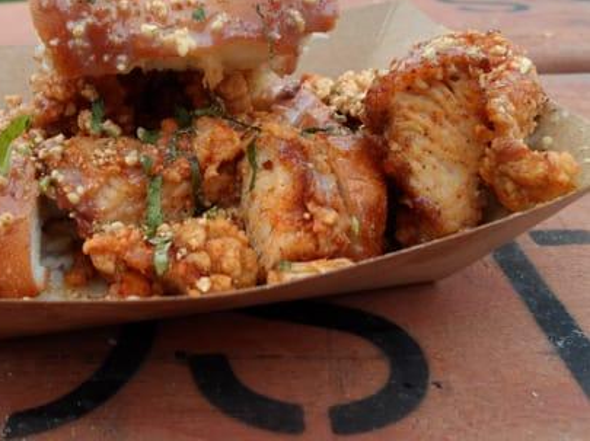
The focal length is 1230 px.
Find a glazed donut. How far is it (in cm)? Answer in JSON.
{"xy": [177, 2], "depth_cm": 27.3}
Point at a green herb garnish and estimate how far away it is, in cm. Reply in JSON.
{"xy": [153, 205], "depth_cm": 28.2}
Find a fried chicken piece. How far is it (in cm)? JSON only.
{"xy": [459, 131], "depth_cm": 27.9}
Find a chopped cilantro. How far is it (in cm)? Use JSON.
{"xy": [2, 146], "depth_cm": 28.8}
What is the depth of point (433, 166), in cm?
27.7
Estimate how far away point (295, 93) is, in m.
0.320
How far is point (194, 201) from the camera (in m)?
0.285
